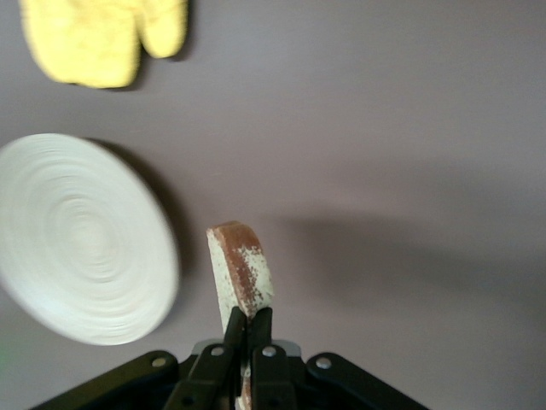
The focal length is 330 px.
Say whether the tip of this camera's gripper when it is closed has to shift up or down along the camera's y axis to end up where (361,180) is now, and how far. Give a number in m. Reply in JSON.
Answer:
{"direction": "up", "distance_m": 0.088}

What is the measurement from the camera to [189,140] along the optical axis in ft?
1.298

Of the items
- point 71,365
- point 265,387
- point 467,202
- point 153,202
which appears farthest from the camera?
point 71,365

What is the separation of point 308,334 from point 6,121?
503 millimetres

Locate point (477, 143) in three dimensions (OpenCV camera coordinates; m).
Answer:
(0.200, -0.062, 0.325)

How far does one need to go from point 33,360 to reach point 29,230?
11.37 inches

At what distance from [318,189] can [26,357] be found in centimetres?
61.9

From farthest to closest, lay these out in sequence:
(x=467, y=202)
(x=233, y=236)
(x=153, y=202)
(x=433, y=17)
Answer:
(x=153, y=202)
(x=467, y=202)
(x=433, y=17)
(x=233, y=236)

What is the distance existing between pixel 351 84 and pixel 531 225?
9.21 inches

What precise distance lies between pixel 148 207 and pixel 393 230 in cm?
29.1

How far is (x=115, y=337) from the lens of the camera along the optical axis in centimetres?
46.3

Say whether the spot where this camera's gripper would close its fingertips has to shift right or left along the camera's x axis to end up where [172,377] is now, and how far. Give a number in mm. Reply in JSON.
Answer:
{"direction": "left", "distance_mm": 23}

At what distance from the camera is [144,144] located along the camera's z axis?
41.1 cm

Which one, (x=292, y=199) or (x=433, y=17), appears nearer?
(x=433, y=17)

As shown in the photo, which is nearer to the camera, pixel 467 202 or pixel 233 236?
pixel 233 236

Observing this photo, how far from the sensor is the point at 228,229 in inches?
6.83

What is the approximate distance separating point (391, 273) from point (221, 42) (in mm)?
322

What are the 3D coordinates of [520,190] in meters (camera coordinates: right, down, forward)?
(0.246, -0.016, 0.328)

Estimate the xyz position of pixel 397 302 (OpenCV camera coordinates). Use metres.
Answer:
(0.146, 0.115, 0.394)

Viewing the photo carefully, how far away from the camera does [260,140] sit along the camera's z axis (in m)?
0.375

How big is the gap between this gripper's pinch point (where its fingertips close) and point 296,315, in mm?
284

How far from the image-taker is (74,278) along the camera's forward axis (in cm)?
47.0

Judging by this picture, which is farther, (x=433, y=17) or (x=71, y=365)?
(x=71, y=365)

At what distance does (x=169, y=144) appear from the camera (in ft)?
1.323

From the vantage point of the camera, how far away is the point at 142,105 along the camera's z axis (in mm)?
397

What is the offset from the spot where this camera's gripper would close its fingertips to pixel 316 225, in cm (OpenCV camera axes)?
(6.0, -3.8, 22.5)

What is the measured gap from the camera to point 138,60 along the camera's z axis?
380 mm
